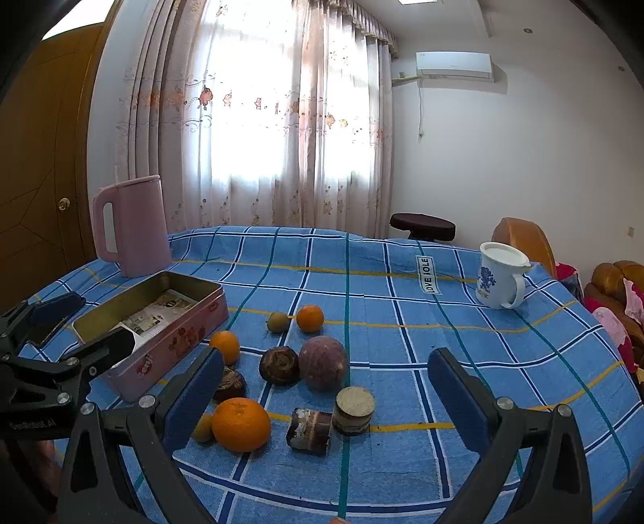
Is distance camera to point (476, 320) smaller than 20 cm? Write 1 for yes and 0 for no. 0
Distance from the purple round fruit at (323, 362) to point (485, 113)? Use cm. 268.3
What's the range from the camera to the pink kettle at (133, 225)? Use cm. 40.1
is the white mug at (500, 276) further away than 50 cm from cam
Write 1 for yes and 0 for no. 0
